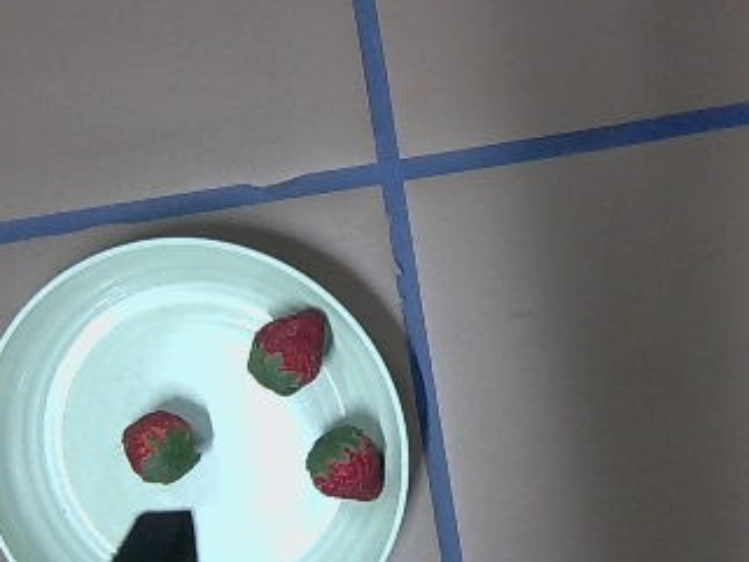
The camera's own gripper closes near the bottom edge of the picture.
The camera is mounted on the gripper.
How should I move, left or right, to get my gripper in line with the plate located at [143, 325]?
Left
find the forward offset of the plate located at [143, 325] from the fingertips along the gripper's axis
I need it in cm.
Roughly 32.7 centimeters
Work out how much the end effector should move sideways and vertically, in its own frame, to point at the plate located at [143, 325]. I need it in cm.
Left: 15.6 centimeters; down: 5.4 centimeters
